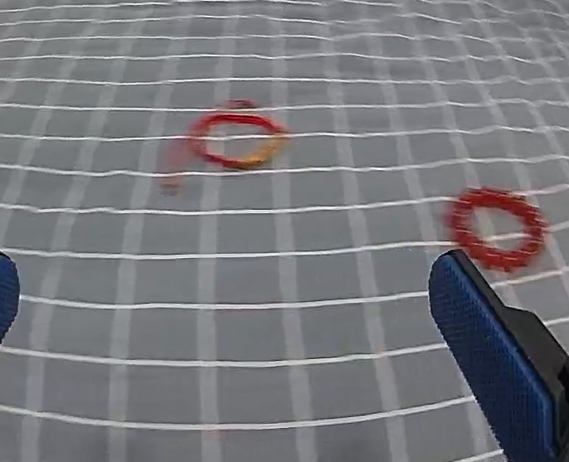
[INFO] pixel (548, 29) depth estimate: 0.532 m
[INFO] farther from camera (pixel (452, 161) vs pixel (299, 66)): pixel (299, 66)
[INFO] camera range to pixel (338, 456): 0.259 m
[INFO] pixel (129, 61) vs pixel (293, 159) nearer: pixel (293, 159)
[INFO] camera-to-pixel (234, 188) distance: 0.362 m
